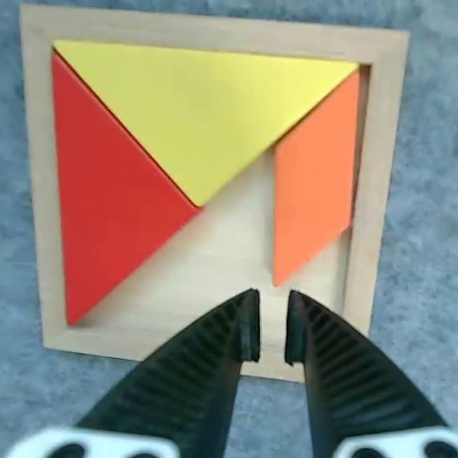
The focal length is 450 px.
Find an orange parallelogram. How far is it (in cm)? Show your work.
Position in the image: (312, 180)
Endpoints: (274, 177), (354, 181)
Apparent size = sqrt((354 - 274)^2 + (181 - 177)^2) = 80 px
Actual size ≈ 2.6 cm
Distance from the camera = focal length * actual size / apparent size = 450 * 2.6 / 80 = 14.6 cm
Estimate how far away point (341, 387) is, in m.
0.089
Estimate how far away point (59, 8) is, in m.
0.140
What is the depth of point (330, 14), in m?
0.140
